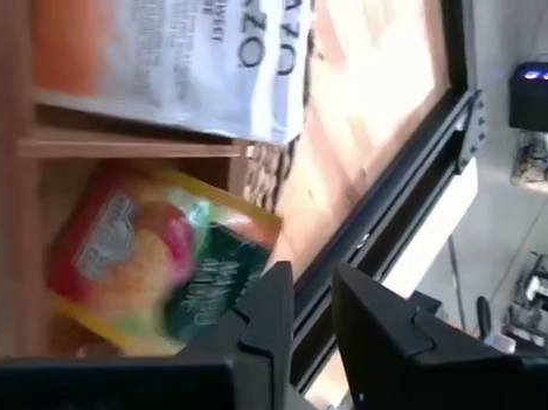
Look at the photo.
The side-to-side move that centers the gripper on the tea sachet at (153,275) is 5.5cm left.
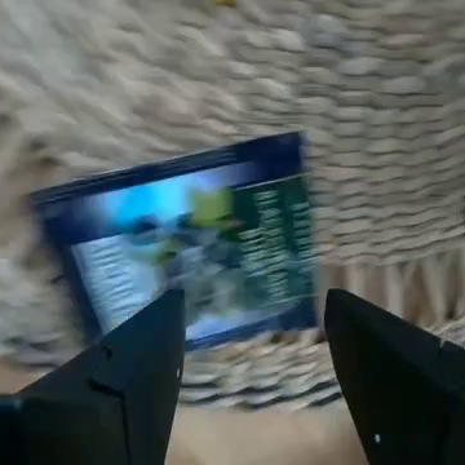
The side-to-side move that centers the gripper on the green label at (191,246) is 2.0cm left.
